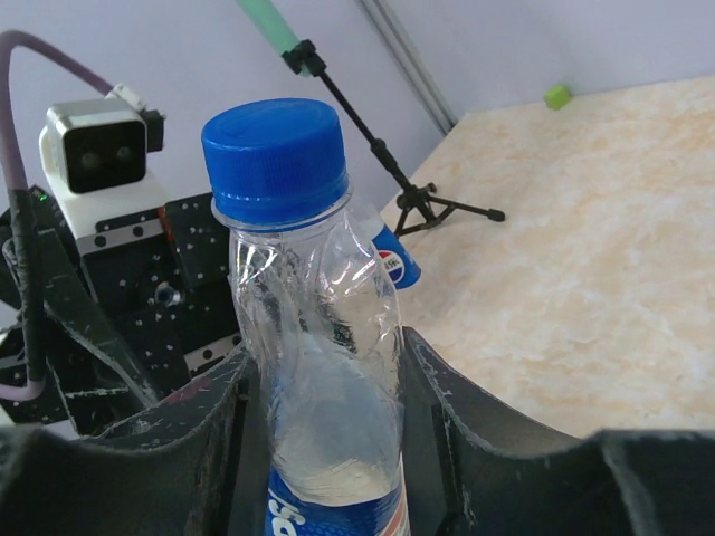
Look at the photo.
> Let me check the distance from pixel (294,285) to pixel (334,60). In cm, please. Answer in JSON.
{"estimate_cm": 81}
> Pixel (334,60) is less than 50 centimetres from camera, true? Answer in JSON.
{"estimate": false}
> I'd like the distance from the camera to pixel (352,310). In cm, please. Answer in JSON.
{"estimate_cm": 11}
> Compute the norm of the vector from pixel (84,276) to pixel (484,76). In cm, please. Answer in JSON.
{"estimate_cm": 75}
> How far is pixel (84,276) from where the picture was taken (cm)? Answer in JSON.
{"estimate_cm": 25}
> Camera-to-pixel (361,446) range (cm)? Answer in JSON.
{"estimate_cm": 12}
